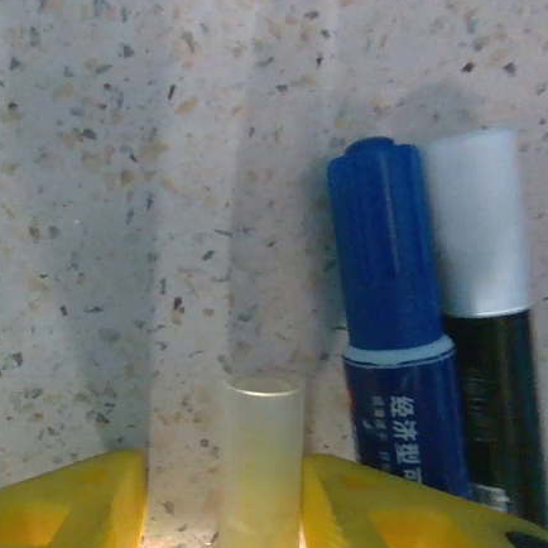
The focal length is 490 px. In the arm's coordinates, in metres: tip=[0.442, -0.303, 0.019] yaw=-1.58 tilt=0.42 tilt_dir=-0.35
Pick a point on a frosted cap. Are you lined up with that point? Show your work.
Frosted cap: at (259, 465)
Going straight down, the gripper lands at: (221, 479)
Gap right in the picture ≈ 0.006 m
Gap up in the picture ≈ 0.005 m
Picture right, in the arm's axes = (cos(yaw), sin(yaw)) = (cos(-1.58), sin(-1.58)) = (-0.009, -1.000)
Picture up, in the arm's axes = (-sin(yaw), cos(yaw)) = (1.000, -0.009)
Move = gap right × picture right + gap up × picture up = 0.006 × (-0.009, -1.000) + 0.005 × (1.000, -0.009) = (0.005, -0.006) m
New position = tip + move = (0.442, -0.303) + (0.005, -0.006) = (0.447, -0.309) m
Distance to move = √(0.005² + (-0.006)²) = 0.008 m
Lined up (within 0.02 m)? 0.008 < 0.02, so yes
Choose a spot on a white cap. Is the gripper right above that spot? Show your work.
White cap: at (479, 224)
Going straight down, the gripper lands at: (221, 479)
Gap right in the picture ≈ 0.041 m
Gap up in the picture ≈ 0.047 m
Picture right, in the arm's axes = (cos(yaw), sin(yaw)) = (cos(-1.58), sin(-1.58)) = (-0.009, -1.000)
Picture up, in the arm's axes = (-sin(yaw), cos(yaw)) = (1.000, -0.009)
Move = gap right × picture right + gap up × picture up = 0.041 × (-0.009, -1.000) + 0.047 × (1.000, -0.009) = (0.047, -0.041) m
New position = tip + move = (0.442, -0.303) + (0.047, -0.041) = (0.489, -0.344) m
Distance to move = √(0.047² + (-0.041)²) = 0.062 m
Lined up (within 0.02 m)? 0.062 ≥ 0.02, so no
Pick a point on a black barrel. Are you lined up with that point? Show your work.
Black barrel: at (498, 400)
Going straight down, the gripper lands at: (221, 479)
Gap right in the picture ≈ 0.047 m
Gap up in the picture ≈ 0.017 m
Picture right, in the arm's axes = (cos(yaw), sin(yaw)) = (cos(-1.58), sin(-1.58)) = (-0.009, -1.000)
Picture up, in the arm's axes = (-sin(yaw), cos(yaw)) = (1.000, -0.009)
Move = gap right × picture right + gap up × picture up = 0.047 × (-0.009, -1.000) + 0.017 × (1.000, -0.009) = (0.017, -0.047) m
New position = tip + move = (0.442, -0.303) + (0.017, -0.047) = (0.459, -0.350) m
Distance to move = √(0.017² + (-0.047)²) = 0.050 m
Lined up (within 0.02 m)? 0.050 ≥ 0.02, so no
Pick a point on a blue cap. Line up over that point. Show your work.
Blue cap: at (385, 244)
Going straight down, the gripper lands at: (221, 479)
Gap right in the picture ≈ 0.025 m
Gap up in the picture ≈ 0.044 m
Picture right, in the arm's axes = (cos(yaw), sin(yaw)) = (cos(-1.58), sin(-1.58)) = (-0.009, -1.000)
Picture up, in the arm's axes = (-sin(yaw), cos(yaw)) = (1.000, -0.009)
Move = gap right × picture right + gap up × picture up = 0.025 × (-0.009, -1.000) + 0.044 × (1.000, -0.009) = (0.044, -0.025) m
New position = tip + move = (0.442, -0.303) + (0.044, -0.025) = (0.486, -0.328) m
Distance to move = √(0.044² + (-0.025)²) = 0.051 m
Lined up to begin with (within 0.02 m)? 0.051 ≥ 0.02, so no
